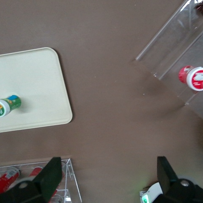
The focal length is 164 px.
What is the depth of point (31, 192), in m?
0.089
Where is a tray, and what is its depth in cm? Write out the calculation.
Pixel: (30, 72)
Opposite edges: (18, 52), (28, 128)
Span in pixels = √((28 - 18)² + (128 - 52)²) = 77 px
True span ≈ 27.2 cm
Depth = focal length × true span / span in pixels = 164 × 27.2 / 77 = 57.9 cm
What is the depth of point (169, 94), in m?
0.563
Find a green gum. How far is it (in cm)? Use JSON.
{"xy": [4, 106], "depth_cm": 49.7}
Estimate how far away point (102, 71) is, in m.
0.542
